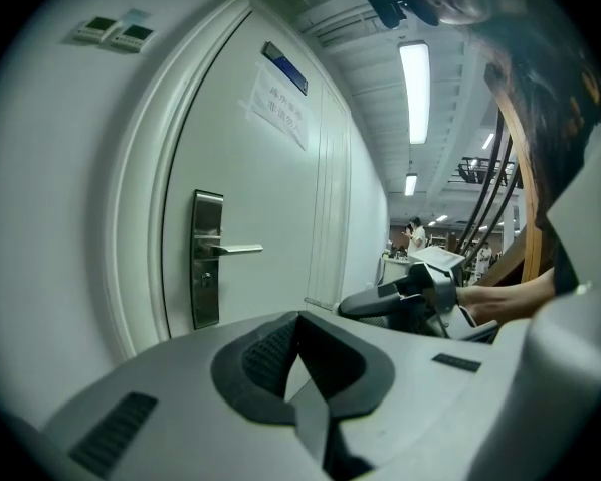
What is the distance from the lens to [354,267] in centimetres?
134.5

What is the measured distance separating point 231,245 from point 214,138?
0.272 metres

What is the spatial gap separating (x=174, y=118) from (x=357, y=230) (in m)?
1.367

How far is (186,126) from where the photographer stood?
9.23 inches

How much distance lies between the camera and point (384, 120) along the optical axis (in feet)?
4.631

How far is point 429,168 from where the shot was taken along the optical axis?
214.8 cm

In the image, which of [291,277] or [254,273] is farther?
[291,277]

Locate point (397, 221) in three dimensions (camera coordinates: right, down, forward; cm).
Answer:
(300.1, -56.8, 424.2)

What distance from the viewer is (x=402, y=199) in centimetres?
355.7

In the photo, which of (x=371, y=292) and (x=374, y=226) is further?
(x=374, y=226)

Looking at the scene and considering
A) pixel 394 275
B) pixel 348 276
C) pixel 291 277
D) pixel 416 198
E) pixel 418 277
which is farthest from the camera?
pixel 416 198

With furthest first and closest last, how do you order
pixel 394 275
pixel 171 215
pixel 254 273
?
pixel 394 275
pixel 254 273
pixel 171 215

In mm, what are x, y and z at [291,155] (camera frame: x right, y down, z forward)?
(-31, -319, 524)

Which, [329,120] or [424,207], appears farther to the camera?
[424,207]

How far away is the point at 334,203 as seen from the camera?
855 mm

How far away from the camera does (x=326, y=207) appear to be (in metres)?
0.775

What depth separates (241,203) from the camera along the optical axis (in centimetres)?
38.5

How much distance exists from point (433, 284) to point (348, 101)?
1556 millimetres

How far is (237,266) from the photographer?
39.2cm

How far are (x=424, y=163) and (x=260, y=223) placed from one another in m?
3.087

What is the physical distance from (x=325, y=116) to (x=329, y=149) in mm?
197

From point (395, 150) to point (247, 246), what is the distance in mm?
2688

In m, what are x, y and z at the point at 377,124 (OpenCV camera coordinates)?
(0.973, -1.452, 1.510)
